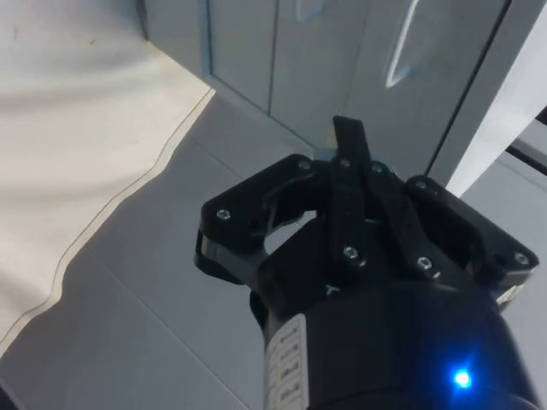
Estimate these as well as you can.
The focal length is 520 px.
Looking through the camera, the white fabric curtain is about 0.546 m away.
